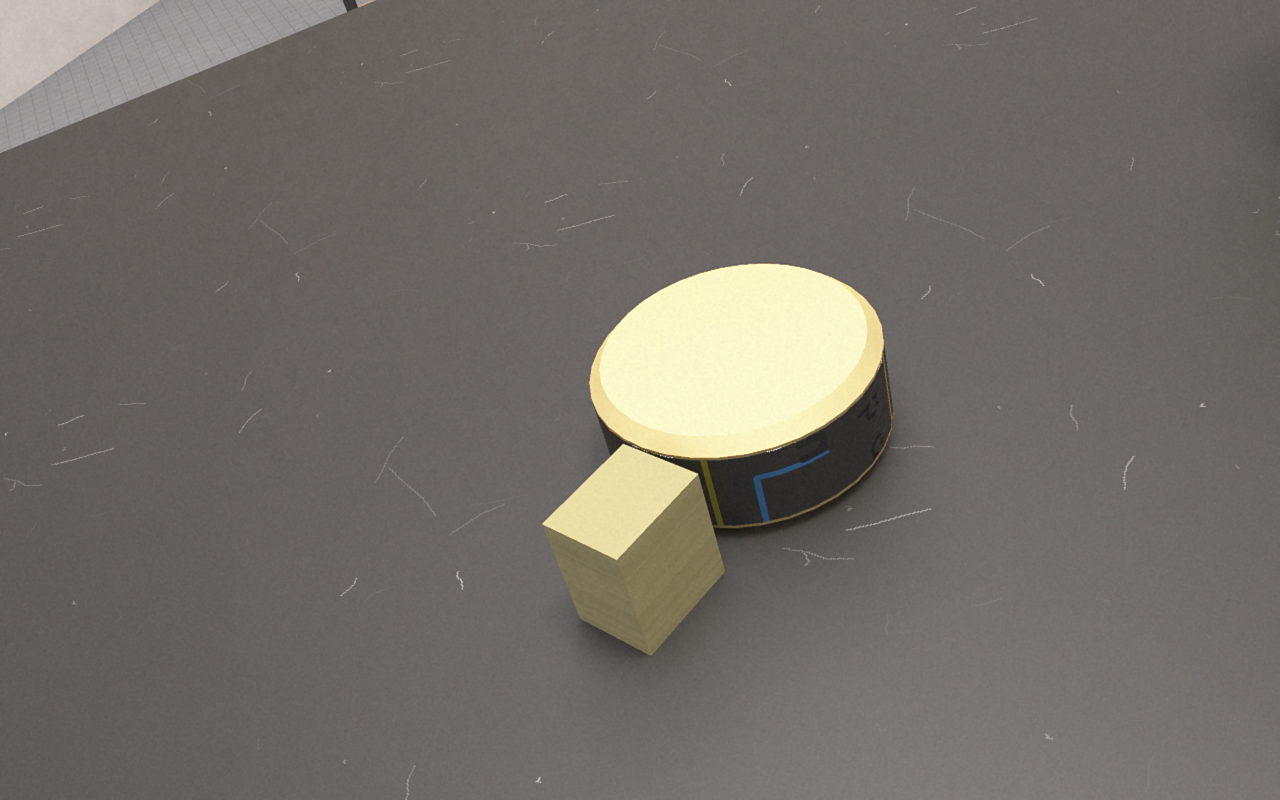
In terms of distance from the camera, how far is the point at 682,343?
0.36 metres

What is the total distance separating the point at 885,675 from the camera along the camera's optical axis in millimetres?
304

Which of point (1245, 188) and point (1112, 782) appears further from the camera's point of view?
point (1245, 188)

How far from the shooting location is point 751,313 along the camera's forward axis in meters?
0.37

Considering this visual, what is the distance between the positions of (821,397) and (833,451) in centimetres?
1.6

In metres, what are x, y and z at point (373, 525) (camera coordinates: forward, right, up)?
(0.388, -0.082, -0.039)

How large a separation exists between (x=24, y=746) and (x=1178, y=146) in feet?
1.36

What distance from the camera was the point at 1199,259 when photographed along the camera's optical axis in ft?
1.29

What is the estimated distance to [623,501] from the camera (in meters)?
0.32

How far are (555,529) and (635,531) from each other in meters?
0.02

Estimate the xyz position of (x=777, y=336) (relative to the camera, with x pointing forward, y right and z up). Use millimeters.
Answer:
(356, 39, 18)

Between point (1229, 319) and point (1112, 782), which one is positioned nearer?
point (1112, 782)

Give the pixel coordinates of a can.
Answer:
(750, 388)

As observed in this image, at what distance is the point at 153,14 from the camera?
2.85 m

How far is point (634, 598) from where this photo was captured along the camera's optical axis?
0.31m

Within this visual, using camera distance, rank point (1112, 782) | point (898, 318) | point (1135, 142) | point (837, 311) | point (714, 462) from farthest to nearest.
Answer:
1. point (1135, 142)
2. point (898, 318)
3. point (837, 311)
4. point (714, 462)
5. point (1112, 782)

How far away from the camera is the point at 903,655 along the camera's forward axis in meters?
0.31

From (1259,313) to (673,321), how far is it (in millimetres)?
172
